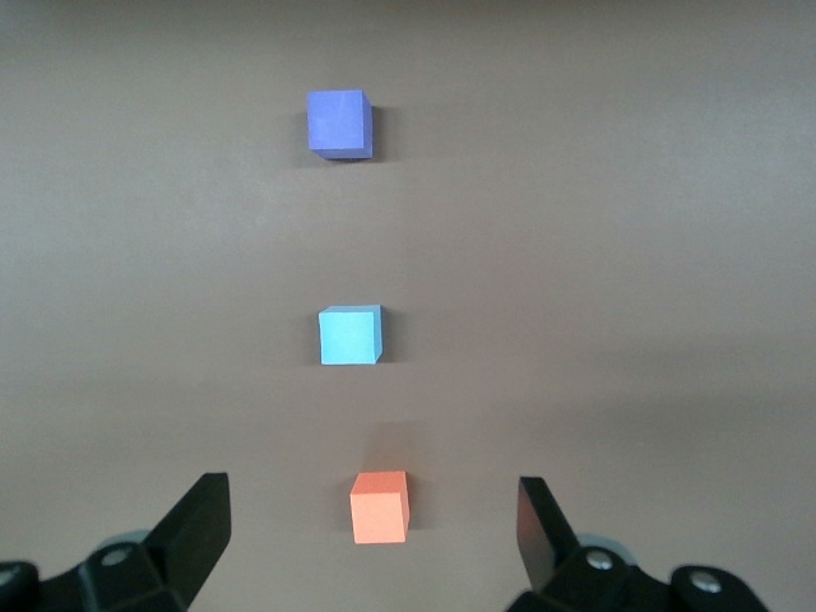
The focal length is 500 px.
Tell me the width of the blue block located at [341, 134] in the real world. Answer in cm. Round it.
Around 7 cm

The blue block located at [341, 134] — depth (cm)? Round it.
Around 52 cm

